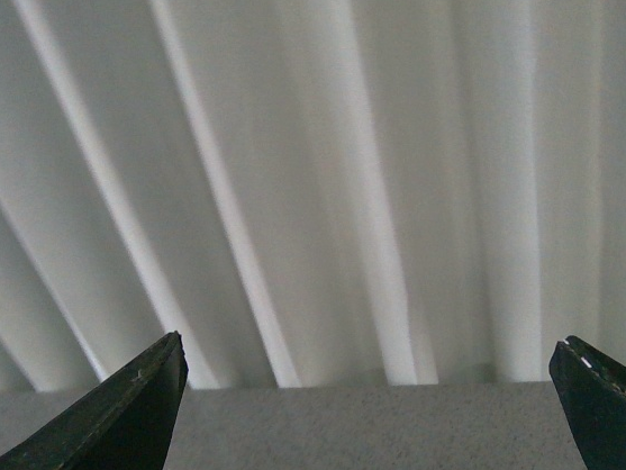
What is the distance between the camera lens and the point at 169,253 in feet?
1.837

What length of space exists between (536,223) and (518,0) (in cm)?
19.5

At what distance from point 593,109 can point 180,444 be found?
584 millimetres

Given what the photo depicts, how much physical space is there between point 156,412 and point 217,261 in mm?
529

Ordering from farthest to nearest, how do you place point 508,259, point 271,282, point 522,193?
point 271,282 → point 508,259 → point 522,193

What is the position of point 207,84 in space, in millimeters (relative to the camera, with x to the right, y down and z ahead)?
(-100, -143, 430)

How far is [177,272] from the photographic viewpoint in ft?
1.874

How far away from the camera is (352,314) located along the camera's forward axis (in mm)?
591

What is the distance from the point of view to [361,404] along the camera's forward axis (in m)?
0.537

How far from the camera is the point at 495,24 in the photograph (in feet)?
1.222

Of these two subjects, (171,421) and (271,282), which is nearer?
(171,421)

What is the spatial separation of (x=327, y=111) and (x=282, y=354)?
12.31 inches

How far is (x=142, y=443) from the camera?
0.082 meters

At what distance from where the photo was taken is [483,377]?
0.543 metres

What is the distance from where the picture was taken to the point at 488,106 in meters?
0.407

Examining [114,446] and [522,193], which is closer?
[114,446]

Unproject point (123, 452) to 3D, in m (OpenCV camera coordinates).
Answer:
(-0.033, 0.037, 0.076)

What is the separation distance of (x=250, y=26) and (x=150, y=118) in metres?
0.163

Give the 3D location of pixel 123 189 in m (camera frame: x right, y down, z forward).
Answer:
(-0.216, -0.052, 0.513)

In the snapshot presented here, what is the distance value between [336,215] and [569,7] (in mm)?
294

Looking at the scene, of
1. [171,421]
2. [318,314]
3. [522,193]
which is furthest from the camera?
[318,314]

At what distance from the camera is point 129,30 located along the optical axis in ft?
1.488

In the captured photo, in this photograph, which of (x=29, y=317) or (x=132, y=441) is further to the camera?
(x=29, y=317)
